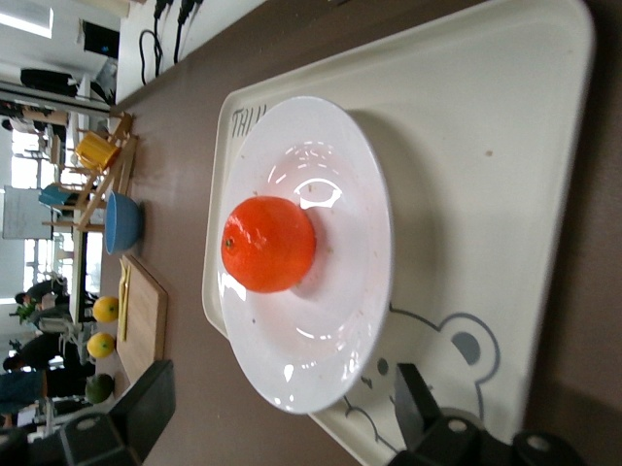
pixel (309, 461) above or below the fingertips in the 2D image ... Below.
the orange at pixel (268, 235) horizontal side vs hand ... Left.
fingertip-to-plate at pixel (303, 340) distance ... 13.9 centimetres.
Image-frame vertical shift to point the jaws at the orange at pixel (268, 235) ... Up.
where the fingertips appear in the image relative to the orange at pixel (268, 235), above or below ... Below.
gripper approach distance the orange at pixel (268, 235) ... 9.6 centimetres.
